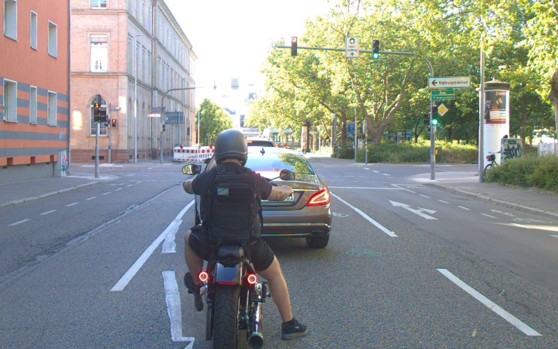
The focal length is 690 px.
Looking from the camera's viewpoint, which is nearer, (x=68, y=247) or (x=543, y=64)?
(x=68, y=247)

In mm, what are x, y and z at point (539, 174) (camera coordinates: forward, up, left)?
(21570, 11, -8085)

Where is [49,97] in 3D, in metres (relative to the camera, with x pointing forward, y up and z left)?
(28.25, 3.05, 9.49)

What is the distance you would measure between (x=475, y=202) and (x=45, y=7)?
1817 cm

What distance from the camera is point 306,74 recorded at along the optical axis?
70.4 metres

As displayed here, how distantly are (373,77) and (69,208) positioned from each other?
38582 millimetres

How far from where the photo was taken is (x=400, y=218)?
1440 cm

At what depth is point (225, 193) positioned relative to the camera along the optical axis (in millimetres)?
4810

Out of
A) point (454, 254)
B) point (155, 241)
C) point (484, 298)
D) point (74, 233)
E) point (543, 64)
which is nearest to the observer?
point (484, 298)

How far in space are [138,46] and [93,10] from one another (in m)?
6.10

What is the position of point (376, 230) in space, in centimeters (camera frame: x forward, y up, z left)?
(1230, -94, -174)

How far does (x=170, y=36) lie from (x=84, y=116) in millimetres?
24635

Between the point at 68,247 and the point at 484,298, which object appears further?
the point at 68,247

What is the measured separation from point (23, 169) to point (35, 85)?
316 cm

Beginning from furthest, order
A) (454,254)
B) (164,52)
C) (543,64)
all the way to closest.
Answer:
1. (164,52)
2. (543,64)
3. (454,254)

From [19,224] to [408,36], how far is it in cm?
4651

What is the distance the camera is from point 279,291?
5.49 metres

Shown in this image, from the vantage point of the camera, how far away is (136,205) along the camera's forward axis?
1728cm

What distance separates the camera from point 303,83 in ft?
230

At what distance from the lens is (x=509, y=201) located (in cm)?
1897

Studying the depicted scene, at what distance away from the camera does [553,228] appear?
13429 mm

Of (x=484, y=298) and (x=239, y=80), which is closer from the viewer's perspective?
(x=484, y=298)

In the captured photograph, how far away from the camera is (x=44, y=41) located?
27206 mm
